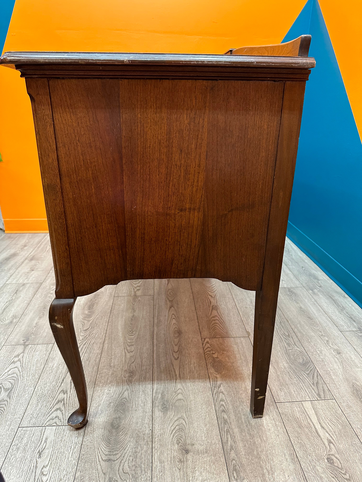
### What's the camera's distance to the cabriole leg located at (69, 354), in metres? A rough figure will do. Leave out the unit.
0.98

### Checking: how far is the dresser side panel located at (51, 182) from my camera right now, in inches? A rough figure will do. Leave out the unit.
33

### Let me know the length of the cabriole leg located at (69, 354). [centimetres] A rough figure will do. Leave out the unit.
28

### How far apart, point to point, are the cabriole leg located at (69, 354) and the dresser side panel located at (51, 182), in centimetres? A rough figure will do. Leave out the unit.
38

